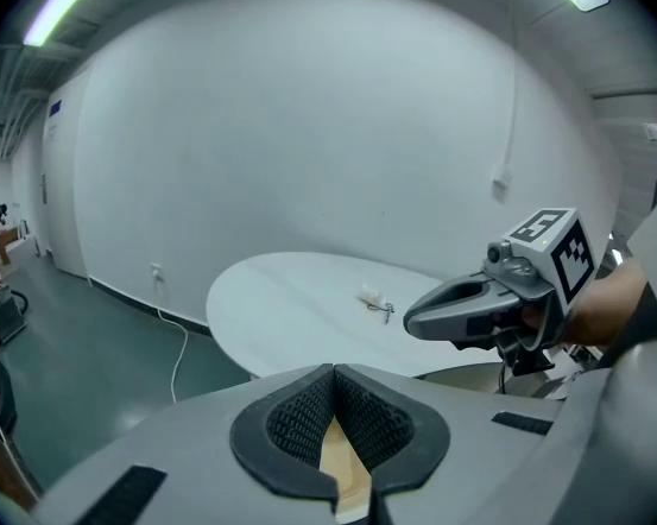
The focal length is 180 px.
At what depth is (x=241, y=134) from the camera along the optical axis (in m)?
0.650

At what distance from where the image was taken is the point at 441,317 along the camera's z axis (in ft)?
0.439

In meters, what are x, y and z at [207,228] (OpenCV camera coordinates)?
(-0.601, -0.177, 0.795)

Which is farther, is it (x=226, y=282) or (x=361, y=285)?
(x=361, y=285)

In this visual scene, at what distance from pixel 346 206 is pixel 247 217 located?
44.3 centimetres

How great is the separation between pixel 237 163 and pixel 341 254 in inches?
24.46

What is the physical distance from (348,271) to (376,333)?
0.302 m

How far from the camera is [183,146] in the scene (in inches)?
25.83

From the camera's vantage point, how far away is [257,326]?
304 millimetres

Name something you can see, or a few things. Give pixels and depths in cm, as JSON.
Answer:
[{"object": "clip", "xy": [386, 311], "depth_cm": 44.6}]

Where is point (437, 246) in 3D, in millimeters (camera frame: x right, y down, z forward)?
(516, -82, 777)

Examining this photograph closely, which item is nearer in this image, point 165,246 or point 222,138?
point 222,138

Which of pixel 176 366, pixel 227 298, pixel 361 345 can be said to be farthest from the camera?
pixel 176 366

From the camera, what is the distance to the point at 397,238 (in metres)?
0.777

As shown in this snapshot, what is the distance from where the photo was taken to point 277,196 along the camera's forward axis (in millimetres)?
738

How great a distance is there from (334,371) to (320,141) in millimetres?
788

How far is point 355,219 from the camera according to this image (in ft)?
2.489

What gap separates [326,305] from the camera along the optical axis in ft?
1.362
